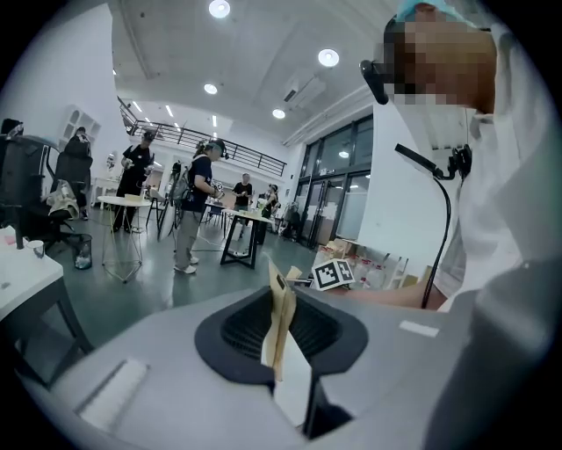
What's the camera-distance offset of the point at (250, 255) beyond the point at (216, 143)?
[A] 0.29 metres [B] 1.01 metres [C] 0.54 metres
[B] 1.01 metres
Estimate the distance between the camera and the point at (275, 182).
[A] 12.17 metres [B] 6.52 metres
[B] 6.52 metres
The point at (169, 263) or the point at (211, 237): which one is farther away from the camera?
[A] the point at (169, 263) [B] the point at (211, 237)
[B] the point at (211, 237)
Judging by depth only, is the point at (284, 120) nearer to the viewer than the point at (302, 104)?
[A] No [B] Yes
[A] No
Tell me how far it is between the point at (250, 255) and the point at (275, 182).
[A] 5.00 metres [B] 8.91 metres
[A] 5.00 metres
